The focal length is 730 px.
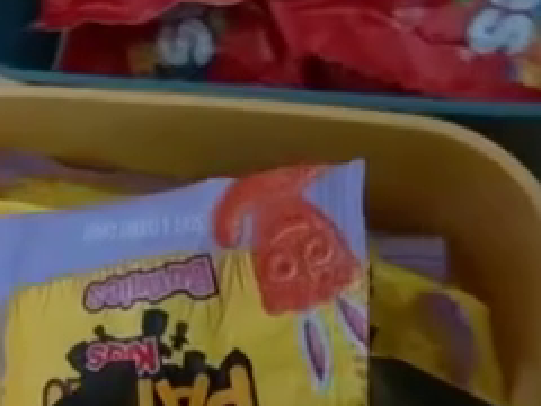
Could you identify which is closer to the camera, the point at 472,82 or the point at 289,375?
the point at 289,375

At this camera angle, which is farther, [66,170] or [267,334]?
[66,170]

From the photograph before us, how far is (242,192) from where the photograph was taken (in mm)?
126

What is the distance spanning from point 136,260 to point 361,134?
0.149 feet

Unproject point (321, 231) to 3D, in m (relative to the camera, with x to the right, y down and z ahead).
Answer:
(0.008, 0.005, 0.123)

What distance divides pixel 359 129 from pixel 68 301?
5.9 cm

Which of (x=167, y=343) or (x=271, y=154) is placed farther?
(x=271, y=154)

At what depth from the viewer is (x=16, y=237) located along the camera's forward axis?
0.435 ft

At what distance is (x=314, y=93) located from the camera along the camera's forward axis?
0.136 meters

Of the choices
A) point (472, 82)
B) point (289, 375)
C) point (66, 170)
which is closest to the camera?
point (289, 375)

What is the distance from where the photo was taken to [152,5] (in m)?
0.160

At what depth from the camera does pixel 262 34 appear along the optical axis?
15.6 cm

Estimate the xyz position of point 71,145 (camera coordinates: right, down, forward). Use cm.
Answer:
(-4.5, -1.3, 16.2)

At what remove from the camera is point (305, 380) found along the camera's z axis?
0.117 meters

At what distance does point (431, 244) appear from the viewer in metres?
0.138

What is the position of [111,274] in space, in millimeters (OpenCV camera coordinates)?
(-28, 12, 125)

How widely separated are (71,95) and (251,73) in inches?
1.49

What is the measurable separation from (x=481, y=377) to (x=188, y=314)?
0.049 meters

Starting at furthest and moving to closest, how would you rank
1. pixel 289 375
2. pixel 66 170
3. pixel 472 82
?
pixel 66 170 > pixel 472 82 > pixel 289 375

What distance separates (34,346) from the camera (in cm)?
12.3

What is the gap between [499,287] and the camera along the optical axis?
0.134 metres

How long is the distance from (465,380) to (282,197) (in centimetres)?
4.2
